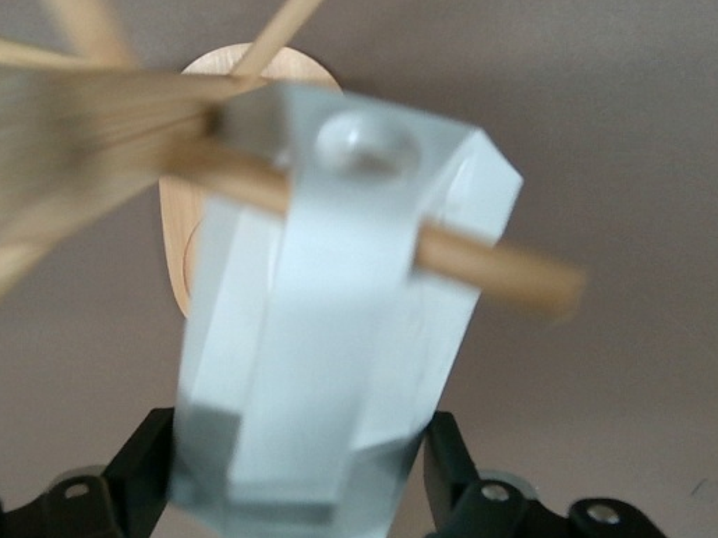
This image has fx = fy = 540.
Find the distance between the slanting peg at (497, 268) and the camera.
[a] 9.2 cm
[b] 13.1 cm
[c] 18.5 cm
a
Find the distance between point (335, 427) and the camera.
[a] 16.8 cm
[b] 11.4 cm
b
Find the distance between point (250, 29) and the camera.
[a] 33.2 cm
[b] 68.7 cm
a
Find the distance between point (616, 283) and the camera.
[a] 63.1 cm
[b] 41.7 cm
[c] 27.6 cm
b
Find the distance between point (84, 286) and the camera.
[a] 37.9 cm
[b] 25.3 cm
a
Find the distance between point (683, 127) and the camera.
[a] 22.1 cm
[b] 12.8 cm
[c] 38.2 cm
c
